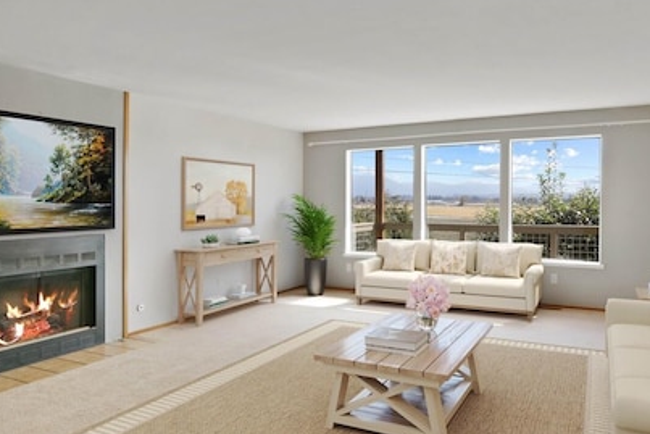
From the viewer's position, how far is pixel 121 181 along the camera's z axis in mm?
4987

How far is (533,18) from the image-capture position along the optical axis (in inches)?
106

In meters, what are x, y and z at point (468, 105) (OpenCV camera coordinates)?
(1.62, -1.25, 5.30)

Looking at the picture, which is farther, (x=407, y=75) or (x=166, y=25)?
(x=407, y=75)

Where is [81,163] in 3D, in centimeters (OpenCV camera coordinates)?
(-215, -49, 463)

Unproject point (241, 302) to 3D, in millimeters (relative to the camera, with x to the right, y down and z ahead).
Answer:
(-977, 1013, 6072)

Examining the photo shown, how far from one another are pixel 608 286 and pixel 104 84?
580cm

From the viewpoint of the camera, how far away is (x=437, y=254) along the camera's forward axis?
624 centimetres

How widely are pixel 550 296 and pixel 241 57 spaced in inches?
181

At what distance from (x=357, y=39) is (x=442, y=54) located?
2.25 ft

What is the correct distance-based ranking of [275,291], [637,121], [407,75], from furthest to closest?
[275,291]
[637,121]
[407,75]

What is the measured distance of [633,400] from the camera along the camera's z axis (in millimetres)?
1833

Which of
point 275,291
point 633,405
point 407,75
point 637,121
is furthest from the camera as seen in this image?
point 275,291

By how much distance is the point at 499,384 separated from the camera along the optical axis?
345 centimetres

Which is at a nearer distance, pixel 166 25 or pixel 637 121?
pixel 166 25

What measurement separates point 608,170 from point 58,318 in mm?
5898

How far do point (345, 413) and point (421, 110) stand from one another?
12.4 ft

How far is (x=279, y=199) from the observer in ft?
23.4

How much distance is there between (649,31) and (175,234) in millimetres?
4761

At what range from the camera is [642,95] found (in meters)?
4.65

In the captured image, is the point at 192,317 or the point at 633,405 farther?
the point at 192,317

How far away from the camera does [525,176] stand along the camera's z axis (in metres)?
6.09

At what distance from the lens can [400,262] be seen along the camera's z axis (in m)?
6.45
